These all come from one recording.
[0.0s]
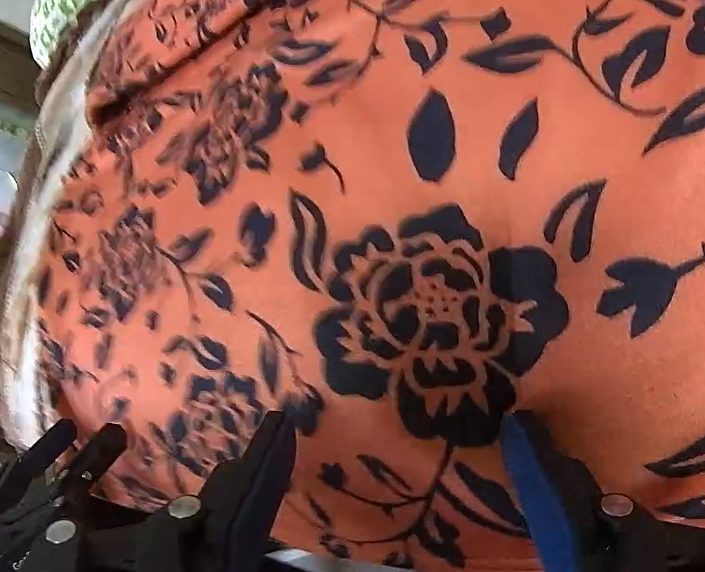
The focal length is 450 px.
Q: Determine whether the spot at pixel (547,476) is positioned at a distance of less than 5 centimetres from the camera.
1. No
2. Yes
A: 1
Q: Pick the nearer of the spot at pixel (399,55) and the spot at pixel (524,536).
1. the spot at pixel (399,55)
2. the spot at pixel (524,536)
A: 2
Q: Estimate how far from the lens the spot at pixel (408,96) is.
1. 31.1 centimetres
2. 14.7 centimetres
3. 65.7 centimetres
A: 2
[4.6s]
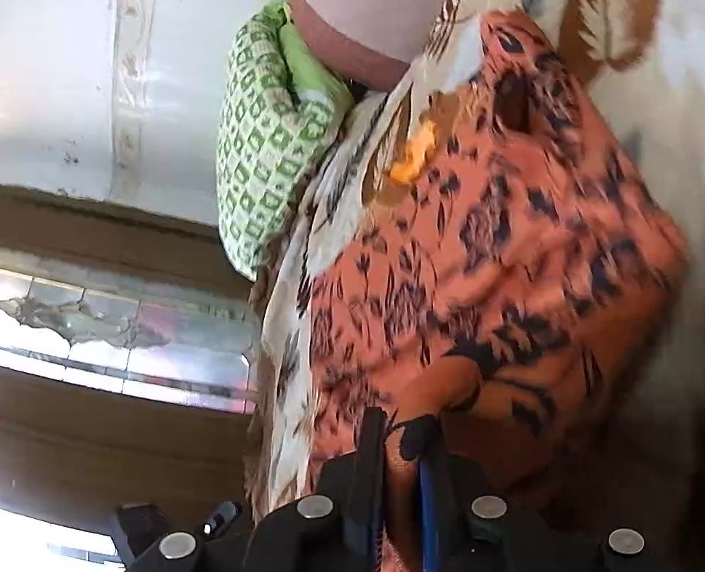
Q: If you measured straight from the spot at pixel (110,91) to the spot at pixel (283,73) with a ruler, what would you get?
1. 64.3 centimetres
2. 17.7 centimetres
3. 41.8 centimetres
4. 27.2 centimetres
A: 1
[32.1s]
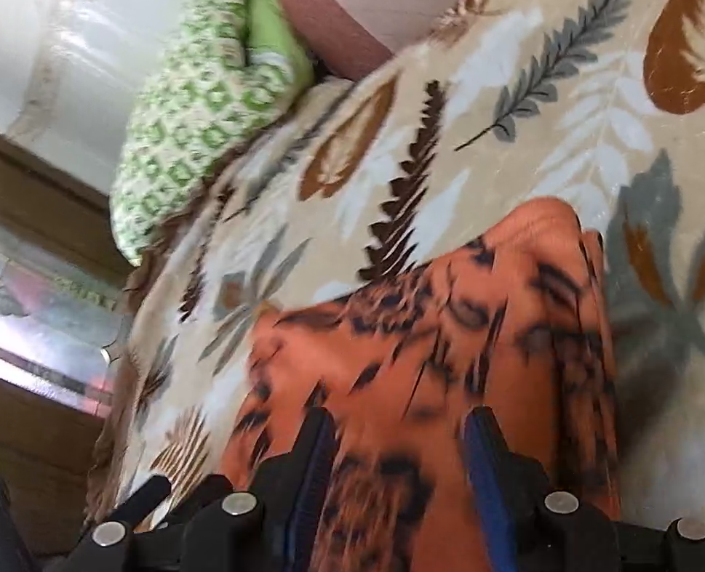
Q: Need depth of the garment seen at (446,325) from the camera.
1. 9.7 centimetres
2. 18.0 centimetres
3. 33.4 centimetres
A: 2
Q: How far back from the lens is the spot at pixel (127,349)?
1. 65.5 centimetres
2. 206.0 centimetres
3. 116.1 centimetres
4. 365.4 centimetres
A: 1
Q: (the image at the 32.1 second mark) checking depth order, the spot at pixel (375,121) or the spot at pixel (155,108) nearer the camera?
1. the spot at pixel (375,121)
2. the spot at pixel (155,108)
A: 1
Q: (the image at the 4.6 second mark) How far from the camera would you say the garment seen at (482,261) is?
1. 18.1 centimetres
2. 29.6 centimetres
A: 2
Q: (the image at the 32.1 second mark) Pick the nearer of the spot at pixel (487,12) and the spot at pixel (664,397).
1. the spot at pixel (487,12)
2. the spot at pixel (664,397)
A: 2
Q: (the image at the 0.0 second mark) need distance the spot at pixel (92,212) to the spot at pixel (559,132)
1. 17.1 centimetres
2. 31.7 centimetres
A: 2
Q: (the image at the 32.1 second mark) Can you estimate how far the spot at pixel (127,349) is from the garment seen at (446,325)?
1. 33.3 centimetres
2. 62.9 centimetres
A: 2
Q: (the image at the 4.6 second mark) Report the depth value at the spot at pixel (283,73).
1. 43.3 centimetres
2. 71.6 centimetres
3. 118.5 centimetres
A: 2
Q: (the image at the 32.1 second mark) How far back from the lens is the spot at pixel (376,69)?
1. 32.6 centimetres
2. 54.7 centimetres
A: 2
